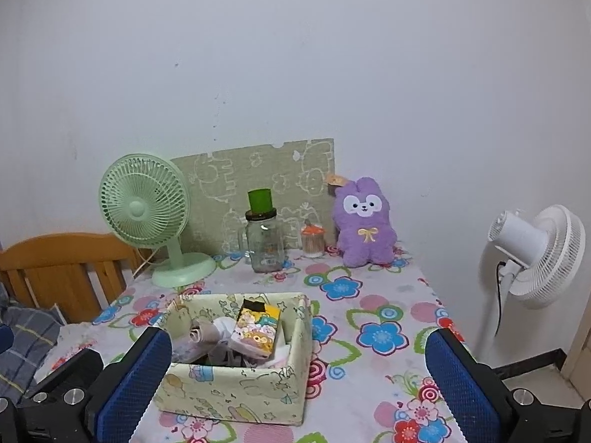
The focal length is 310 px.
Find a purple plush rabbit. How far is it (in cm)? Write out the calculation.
Pixel: (368, 237)
Endpoints: (337, 227), (388, 218)
Size in the image = √((388 − 337)² + (227 − 218)²) = 52 px
Physical size ≈ 12.2 cm
Depth = focal length × physical size ÷ size in the image = 310 × 12.2 ÷ 52 = 72.7 cm
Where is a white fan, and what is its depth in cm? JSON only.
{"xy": [545, 248], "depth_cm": 58.9}
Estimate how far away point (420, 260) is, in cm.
84.3
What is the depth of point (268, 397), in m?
0.295
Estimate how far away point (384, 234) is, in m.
0.679
